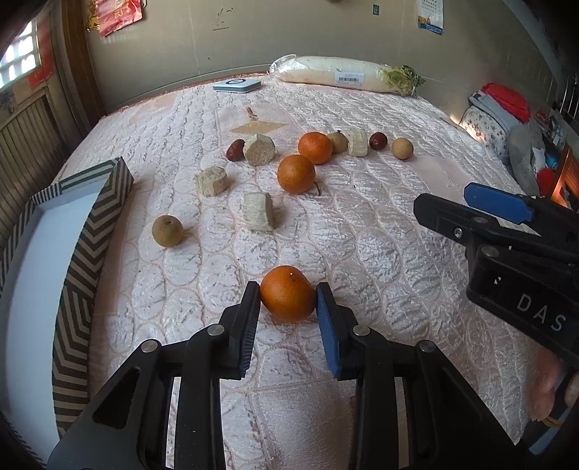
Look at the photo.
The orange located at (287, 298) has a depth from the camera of 4 in.
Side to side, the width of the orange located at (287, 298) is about 1 in.
